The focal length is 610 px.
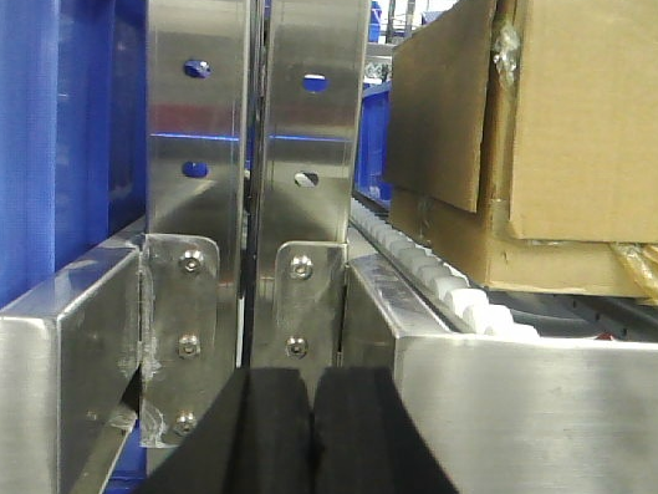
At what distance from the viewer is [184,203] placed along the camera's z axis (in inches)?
12.07

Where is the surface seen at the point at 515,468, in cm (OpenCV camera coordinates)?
(6.6, 7.9, 22.4)

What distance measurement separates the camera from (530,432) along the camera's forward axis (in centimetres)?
22.5

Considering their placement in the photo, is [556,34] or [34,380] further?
[556,34]

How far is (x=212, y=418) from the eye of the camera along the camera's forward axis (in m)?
0.092

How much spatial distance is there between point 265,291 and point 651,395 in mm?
184

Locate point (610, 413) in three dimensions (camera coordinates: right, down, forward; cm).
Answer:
(10.1, 6.0, 22.8)

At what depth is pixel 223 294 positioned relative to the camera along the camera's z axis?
32.4 cm

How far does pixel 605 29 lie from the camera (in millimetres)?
378

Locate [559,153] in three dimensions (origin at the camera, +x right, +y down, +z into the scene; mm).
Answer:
(141, -57, 383)

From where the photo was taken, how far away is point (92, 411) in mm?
239

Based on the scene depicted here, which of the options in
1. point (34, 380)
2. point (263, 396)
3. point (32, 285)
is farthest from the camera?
point (32, 285)

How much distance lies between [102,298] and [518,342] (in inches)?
6.38

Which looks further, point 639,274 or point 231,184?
point 639,274

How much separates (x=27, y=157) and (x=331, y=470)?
0.226m

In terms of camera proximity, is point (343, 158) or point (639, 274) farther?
point (639, 274)

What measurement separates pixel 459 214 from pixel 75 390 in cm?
26.5

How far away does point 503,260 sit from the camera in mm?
391

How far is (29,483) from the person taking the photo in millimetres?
202

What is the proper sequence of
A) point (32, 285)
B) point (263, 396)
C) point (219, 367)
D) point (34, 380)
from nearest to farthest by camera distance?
point (263, 396)
point (34, 380)
point (32, 285)
point (219, 367)

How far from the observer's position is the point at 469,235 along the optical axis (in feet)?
1.299

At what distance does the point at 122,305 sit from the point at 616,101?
0.314 meters
